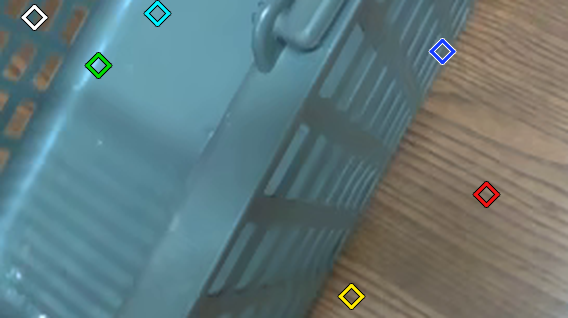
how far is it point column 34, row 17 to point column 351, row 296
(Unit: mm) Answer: Looks like 264 millimetres.
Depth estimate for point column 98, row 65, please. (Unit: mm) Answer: Maybe 480 millimetres.
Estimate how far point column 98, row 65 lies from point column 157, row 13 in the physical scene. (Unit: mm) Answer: ~55 millimetres
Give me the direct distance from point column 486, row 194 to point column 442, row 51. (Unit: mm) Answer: Best guess: 97 millimetres.
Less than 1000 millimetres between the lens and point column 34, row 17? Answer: Yes.
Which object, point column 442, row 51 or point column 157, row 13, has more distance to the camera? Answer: The farther one is point column 157, row 13.
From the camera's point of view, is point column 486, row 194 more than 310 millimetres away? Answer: Yes.
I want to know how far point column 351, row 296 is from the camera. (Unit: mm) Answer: The depth is 415 millimetres.
